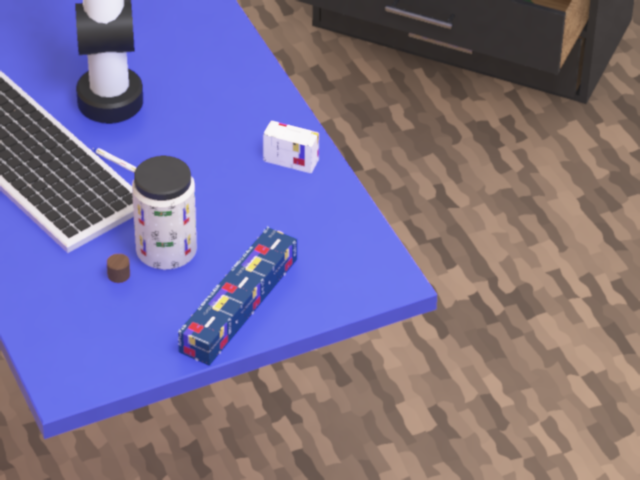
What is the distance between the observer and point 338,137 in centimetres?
439.2

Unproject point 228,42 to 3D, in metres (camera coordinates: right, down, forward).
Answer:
(-0.128, -0.277, 3.216)

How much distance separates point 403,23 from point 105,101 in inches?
53.18

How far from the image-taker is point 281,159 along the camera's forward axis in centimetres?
302.7

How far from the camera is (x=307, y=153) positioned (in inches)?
118.22

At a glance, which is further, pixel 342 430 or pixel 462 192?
pixel 462 192

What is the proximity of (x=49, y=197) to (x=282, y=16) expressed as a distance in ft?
5.749

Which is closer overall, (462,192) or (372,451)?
(372,451)

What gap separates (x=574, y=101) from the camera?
447.2 cm

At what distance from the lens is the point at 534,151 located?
436.9 cm

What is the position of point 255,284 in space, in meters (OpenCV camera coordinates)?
(-0.079, 0.055, 2.825)

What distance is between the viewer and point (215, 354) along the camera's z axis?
2.784 m

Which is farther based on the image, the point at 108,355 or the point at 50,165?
the point at 50,165

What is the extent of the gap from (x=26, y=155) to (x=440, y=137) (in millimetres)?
1508

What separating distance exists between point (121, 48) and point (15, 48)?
250 mm

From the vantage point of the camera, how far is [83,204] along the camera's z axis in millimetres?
2958

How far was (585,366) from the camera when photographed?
3978 millimetres
